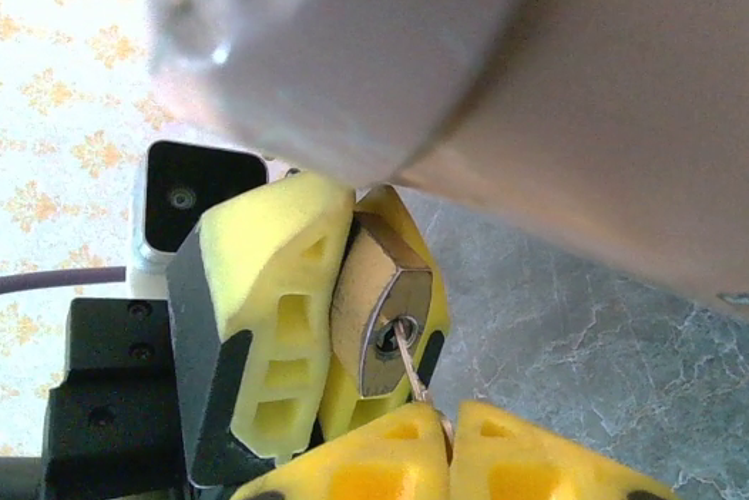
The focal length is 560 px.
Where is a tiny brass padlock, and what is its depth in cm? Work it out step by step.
Pixel: (385, 278)
Edges: (357, 389), (399, 237)
Size in the image = √((399 - 357)² + (389 - 237)²) = 158 px
Physical size ≈ 3.4 cm
Distance = focal length × physical size / size in the image = 560 × 3.4 / 158 = 12.1 cm
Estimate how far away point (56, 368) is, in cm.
63.6
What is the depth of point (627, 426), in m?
0.176
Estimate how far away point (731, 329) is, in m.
0.143
